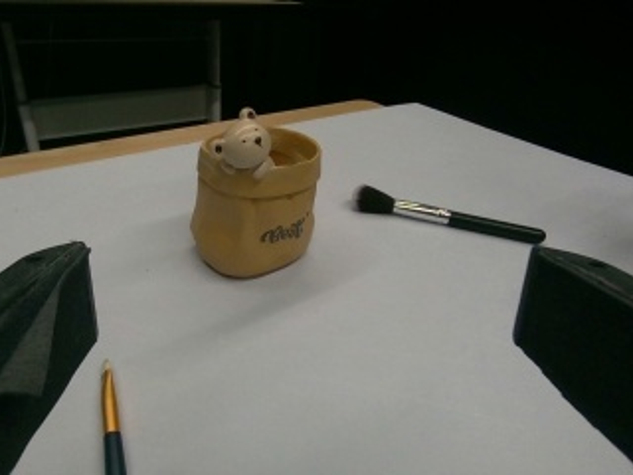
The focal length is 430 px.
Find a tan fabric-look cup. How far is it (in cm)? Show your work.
Position in the image: (254, 212)
Edges: (197, 196), (311, 208)
Apparent span = √((311 - 197)² + (208 - 196)²) = 115 px
Physical span ≈ 7.3 cm
Depth = focal length × physical span / apparent span = 430 × 7.3 / 115 = 27.3 cm
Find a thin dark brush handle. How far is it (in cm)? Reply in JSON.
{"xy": [481, 224], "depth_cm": 34.5}
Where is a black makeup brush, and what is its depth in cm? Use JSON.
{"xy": [372, 202], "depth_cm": 35.9}
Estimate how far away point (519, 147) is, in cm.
52.9
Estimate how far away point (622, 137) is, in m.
0.869
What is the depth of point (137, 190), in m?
0.374
